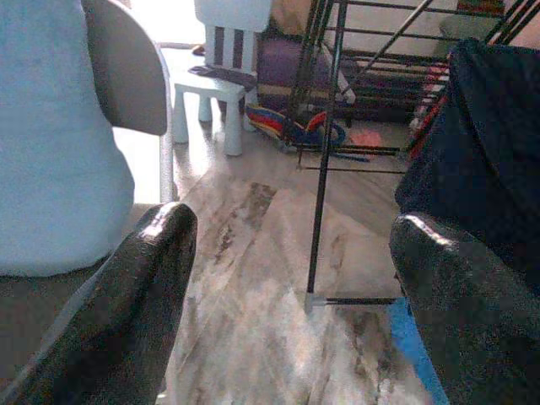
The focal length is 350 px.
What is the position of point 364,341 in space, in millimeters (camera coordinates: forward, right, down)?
(883, 234, 363)

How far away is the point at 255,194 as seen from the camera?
1.278 meters

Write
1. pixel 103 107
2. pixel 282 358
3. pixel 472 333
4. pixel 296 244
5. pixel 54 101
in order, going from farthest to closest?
pixel 296 244 → pixel 282 358 → pixel 103 107 → pixel 54 101 → pixel 472 333

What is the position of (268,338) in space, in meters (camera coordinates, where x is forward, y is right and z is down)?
(0.866, -0.015, 0.349)

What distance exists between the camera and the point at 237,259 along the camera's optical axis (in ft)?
3.433

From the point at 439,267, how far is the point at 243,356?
839 mm

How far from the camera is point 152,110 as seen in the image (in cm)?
50.0

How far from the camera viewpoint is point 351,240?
1.146m

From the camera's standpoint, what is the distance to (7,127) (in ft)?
1.376

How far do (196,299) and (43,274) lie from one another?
0.494 metres

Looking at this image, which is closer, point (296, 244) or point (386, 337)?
point (386, 337)

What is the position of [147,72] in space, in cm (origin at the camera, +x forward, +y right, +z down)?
(49.1, -18.4, -18.6)

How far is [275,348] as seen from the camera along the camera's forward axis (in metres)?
0.847

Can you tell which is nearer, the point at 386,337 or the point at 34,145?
the point at 34,145

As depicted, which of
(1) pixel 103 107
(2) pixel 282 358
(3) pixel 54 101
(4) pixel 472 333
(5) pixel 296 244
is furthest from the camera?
(5) pixel 296 244

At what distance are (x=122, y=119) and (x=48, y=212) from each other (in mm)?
163

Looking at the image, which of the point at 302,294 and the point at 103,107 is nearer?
the point at 103,107

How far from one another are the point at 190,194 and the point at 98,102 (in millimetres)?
794

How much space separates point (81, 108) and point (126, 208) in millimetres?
148

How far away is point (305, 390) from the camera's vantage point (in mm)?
781

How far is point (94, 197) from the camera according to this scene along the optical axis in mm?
461

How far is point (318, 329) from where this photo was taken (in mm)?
896

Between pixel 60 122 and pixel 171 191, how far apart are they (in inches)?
6.96
